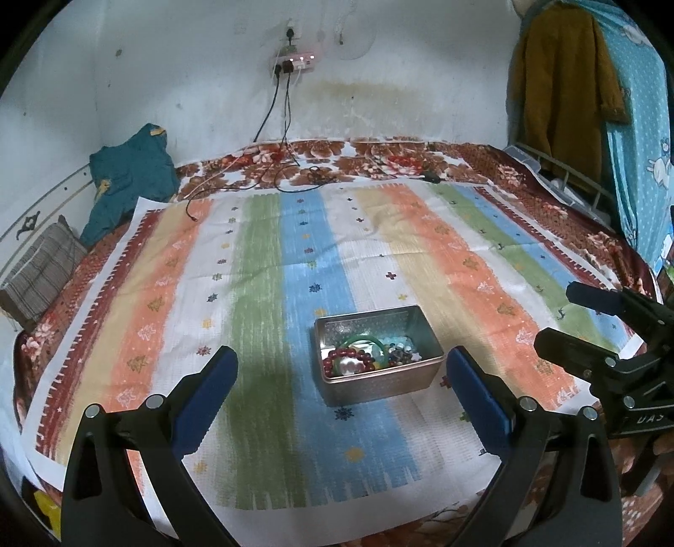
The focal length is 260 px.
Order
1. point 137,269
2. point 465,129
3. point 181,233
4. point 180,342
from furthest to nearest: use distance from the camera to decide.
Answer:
1. point 465,129
2. point 181,233
3. point 137,269
4. point 180,342

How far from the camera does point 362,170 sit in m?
0.914

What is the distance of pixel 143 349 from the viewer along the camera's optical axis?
12.94 inches

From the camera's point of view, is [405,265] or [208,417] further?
[405,265]

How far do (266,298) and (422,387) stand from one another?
28.8 centimetres

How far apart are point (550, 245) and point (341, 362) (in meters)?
0.733

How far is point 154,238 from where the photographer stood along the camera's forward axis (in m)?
0.587

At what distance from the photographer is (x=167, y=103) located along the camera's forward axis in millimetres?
747

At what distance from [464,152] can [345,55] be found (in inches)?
27.92

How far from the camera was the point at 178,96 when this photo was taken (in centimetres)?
74.7

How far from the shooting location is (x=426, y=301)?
1.423 feet

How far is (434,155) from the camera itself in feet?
3.304

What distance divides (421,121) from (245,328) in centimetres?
117.3

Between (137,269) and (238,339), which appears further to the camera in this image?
(137,269)

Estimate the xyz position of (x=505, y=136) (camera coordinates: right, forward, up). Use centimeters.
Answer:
(93.2, 109.4, 80.6)

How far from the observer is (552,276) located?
1.612 feet

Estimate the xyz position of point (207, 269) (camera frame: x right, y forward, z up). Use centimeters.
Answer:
(-27.8, 48.8, 1.9)
